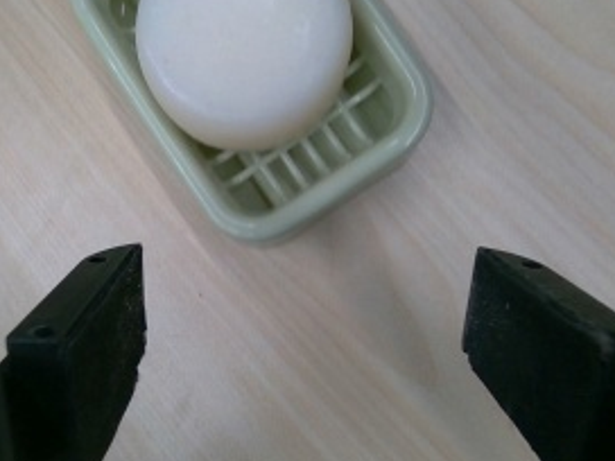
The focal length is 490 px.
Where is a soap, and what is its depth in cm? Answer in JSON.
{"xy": [243, 30], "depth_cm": 14.1}
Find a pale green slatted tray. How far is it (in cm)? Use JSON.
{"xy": [263, 190], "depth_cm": 17.8}
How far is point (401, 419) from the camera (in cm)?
18.5
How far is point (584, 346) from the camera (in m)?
0.07
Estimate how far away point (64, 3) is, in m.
0.20
